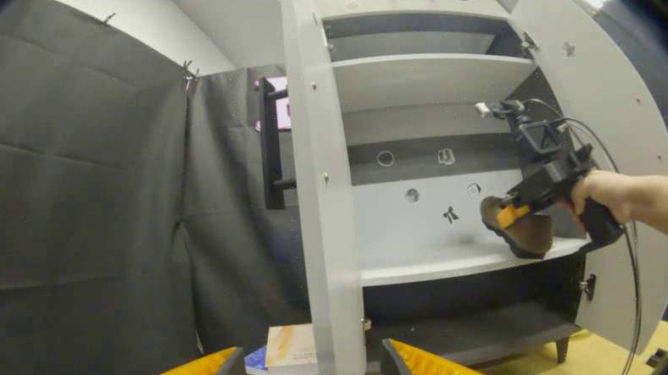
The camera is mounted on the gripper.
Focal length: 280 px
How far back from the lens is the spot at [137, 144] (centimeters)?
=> 86.3 cm
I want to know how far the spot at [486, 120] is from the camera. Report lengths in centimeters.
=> 73.2 cm
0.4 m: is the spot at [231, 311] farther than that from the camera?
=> Yep
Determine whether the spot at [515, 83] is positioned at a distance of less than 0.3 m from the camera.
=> Nope
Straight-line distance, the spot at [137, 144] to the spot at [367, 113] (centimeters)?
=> 87.8 cm
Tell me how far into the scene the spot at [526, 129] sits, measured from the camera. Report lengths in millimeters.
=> 312 mm
